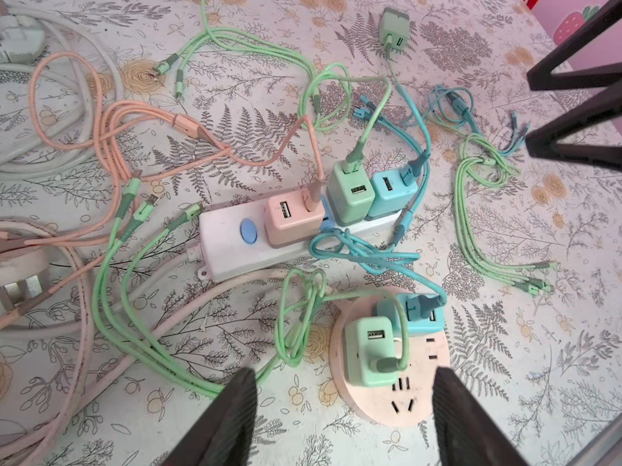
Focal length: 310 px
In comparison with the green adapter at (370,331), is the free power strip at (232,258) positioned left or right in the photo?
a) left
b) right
a
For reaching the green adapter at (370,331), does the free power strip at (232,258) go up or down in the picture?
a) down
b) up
a
